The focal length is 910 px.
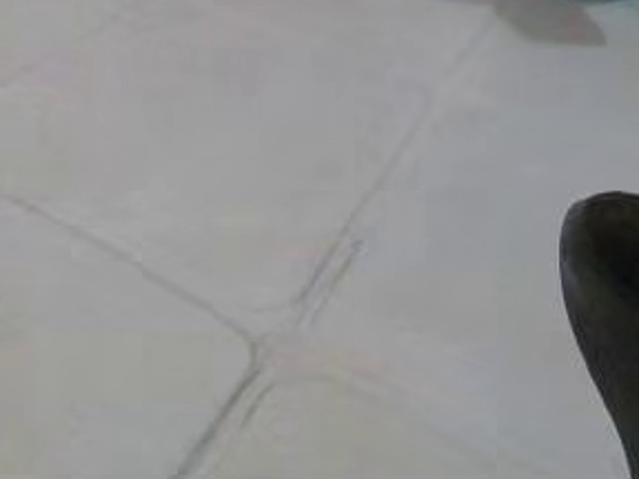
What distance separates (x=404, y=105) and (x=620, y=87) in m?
0.068

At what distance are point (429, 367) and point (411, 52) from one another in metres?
0.133

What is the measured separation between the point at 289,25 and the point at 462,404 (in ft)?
0.519

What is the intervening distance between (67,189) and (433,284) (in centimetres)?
8.5

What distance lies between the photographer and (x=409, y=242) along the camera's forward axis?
0.201m

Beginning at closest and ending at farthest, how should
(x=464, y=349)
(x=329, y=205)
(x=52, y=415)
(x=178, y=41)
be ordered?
(x=52, y=415), (x=464, y=349), (x=329, y=205), (x=178, y=41)

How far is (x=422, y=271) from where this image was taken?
194 millimetres

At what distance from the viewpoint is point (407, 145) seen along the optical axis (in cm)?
23.2

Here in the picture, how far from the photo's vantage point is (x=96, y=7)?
28.6cm

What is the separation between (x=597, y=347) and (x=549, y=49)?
20.5 centimetres

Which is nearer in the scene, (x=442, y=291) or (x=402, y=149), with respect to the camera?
(x=442, y=291)

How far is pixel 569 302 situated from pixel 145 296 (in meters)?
0.095

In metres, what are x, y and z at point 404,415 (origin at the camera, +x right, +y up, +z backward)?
(0.014, -0.030, -0.162)

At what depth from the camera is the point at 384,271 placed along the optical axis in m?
0.192

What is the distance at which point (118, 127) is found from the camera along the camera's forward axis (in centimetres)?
22.7

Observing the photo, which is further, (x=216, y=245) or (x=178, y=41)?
(x=178, y=41)

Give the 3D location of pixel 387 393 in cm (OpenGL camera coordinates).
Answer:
(1.2, -2.7, -16.5)

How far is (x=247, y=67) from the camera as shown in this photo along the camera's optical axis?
10.23 inches

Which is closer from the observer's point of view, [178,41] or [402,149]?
[402,149]

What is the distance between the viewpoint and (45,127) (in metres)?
0.224

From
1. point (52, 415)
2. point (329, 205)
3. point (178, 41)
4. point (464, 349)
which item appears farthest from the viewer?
point (178, 41)

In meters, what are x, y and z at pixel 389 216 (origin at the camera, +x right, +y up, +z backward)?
(0.016, 0.006, -0.208)

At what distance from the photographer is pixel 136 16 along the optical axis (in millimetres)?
283
